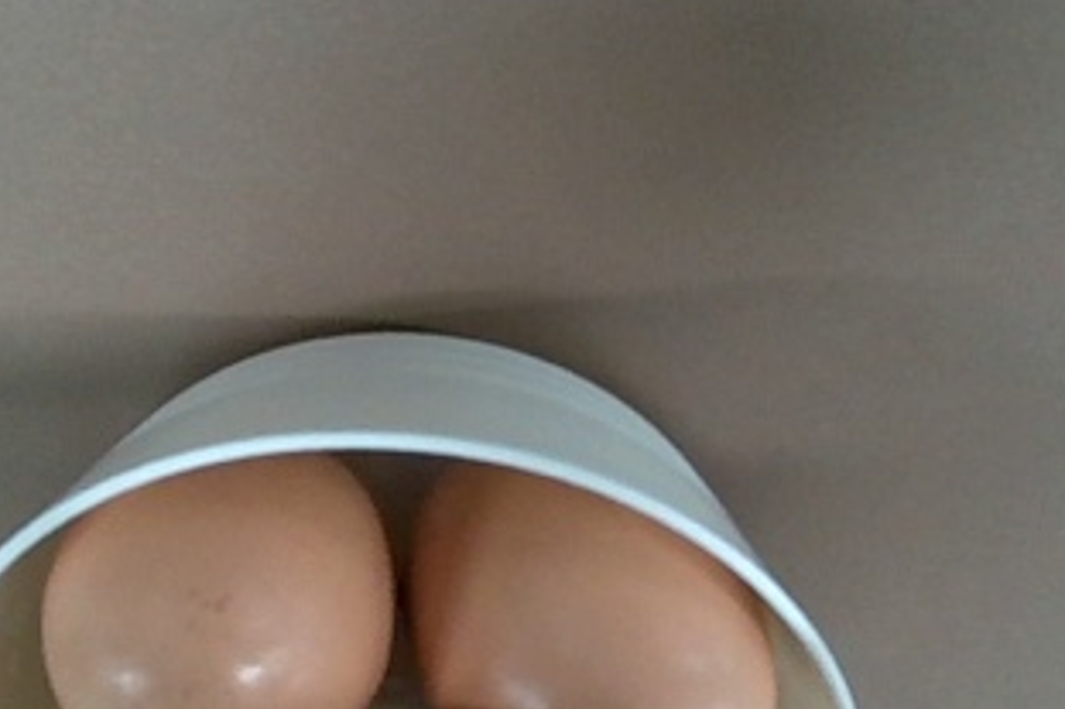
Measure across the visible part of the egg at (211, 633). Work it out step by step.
True size ~ 4.0 cm
Edges: (45, 667), (390, 598)
Size in pixels = sqrt((390 - 45)**2 + (667 - 598)**2) = 352 px
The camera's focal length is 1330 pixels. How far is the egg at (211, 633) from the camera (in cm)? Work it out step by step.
Distance from the camera = focal length * true size / size in pixels = 1330 * 4.0 / 352 = 15.1 cm
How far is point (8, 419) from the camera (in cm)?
18.5
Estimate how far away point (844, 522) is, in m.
0.195
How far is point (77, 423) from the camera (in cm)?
18.5
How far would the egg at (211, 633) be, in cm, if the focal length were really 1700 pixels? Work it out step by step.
Distance from the camera = focal length * true size / size in pixels = 1700 * 4.0 / 352 = 19.3 cm
